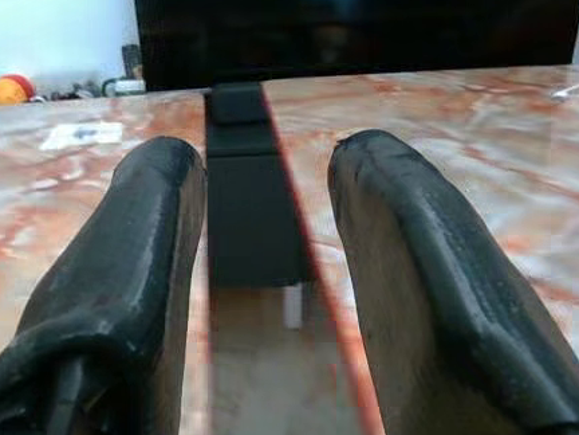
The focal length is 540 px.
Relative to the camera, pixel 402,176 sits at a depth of 0.079 metres.
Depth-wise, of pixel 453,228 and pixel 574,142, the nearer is pixel 453,228.
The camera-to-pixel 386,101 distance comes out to 0.799 metres.
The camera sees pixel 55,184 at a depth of 0.549 metres.
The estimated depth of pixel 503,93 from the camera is 0.825 metres.
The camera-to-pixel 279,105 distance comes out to 0.779 metres.
